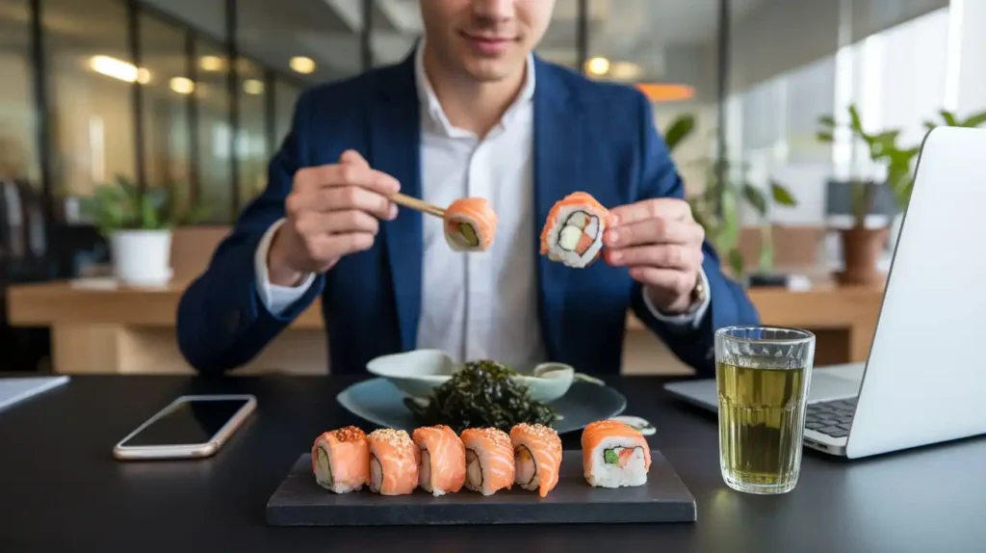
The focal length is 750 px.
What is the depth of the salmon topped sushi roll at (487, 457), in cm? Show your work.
Endpoints: (487, 428), (487, 496)
Actual size ≈ 5.6 cm
Size in pixels = 496 - 428 = 68 px
Depth = focal length * actual size / size in pixels = 750 * 5.6 / 68 = 61.8 cm
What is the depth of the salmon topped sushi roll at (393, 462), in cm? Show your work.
Endpoints: (393, 428), (393, 495)
Actual size ≈ 5.4 cm
Size in pixels = 495 - 428 = 67 px
Depth = focal length * actual size / size in pixels = 750 * 5.4 / 67 = 60.4 cm
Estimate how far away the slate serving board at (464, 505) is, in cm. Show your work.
Endpoints: (269, 497), (690, 491)
Actual size ≈ 32.6 cm
Size in pixels = sqrt((690 - 269)^2 + (497 - 491)^2) = 421 px
Depth = focal length * actual size / size in pixels = 750 * 32.6 / 421 = 58.1 cm
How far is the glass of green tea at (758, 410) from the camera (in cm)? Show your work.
Endpoints: (763, 326), (763, 495)
Actual size ≈ 15.3 cm
Size in pixels = 495 - 326 = 169 px
Depth = focal length * actual size / size in pixels = 750 * 15.3 / 169 = 67.9 cm
